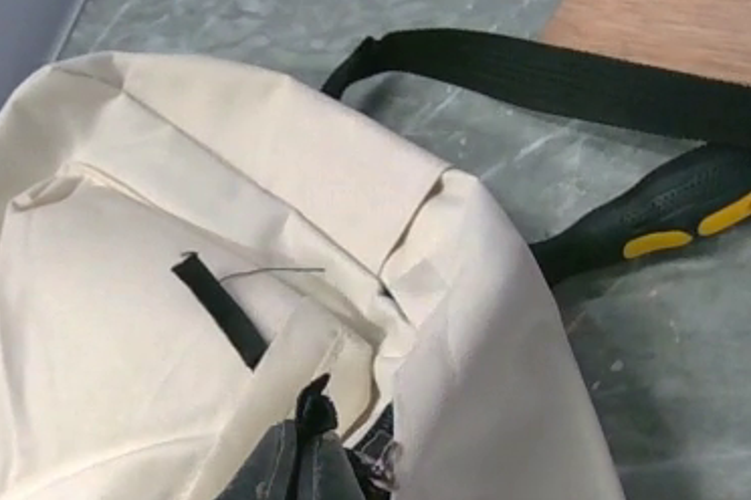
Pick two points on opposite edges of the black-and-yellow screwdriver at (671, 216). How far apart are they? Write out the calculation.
Real span ≈ 2.8 cm
Edges: (650, 174), (686, 247)
Span in pixels = √((686 - 650)² + (247 - 174)²) = 81 px
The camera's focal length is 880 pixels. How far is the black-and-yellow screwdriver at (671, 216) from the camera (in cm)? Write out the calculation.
Depth = focal length · real span / span in pixels = 880 · 2.8 / 81 = 30.4 cm
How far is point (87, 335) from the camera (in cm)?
35.2
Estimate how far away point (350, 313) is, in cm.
32.1
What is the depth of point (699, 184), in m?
0.293
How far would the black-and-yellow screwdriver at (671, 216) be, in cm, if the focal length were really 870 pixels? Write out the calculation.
Depth = focal length · real span / span in pixels = 870 · 2.8 / 81 = 30.1 cm
